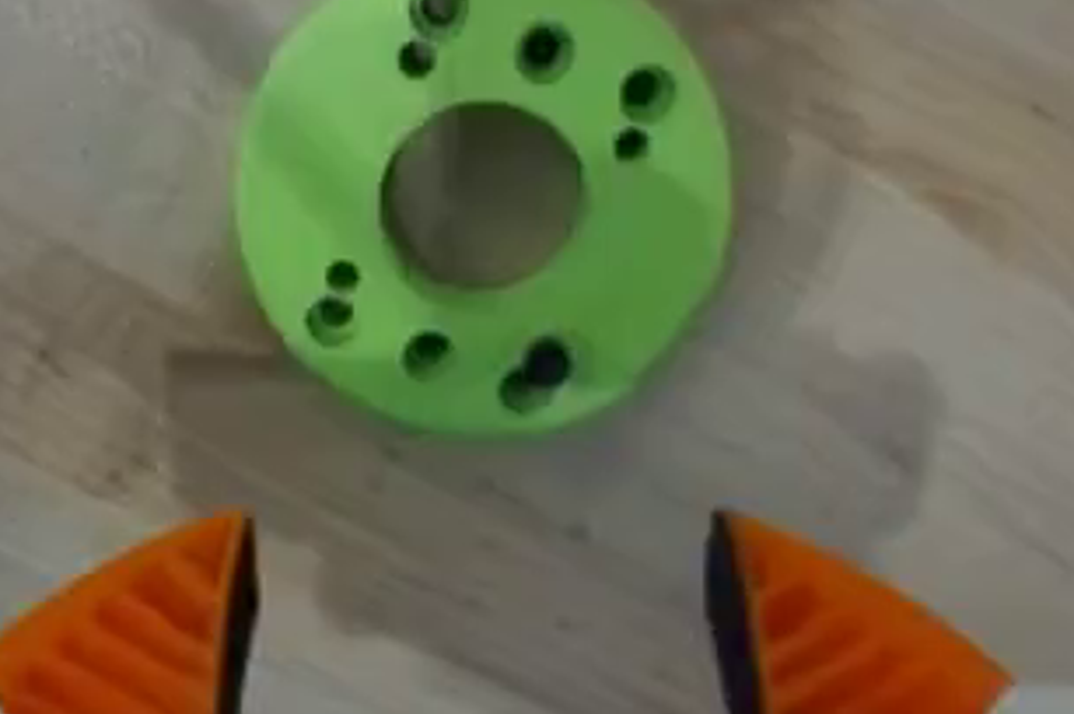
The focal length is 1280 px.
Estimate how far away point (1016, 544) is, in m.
0.283
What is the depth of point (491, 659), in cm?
29.0
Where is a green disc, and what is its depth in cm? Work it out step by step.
Pixel: (484, 22)
Opposite edges: (236, 189), (729, 189)
Size in pixels = 729 − 236 = 493 px
Real size ≈ 8.7 cm
Distance from the camera = focal length × real size / size in pixels = 1280 × 8.7 / 493 = 22.6 cm
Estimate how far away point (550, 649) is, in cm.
28.9
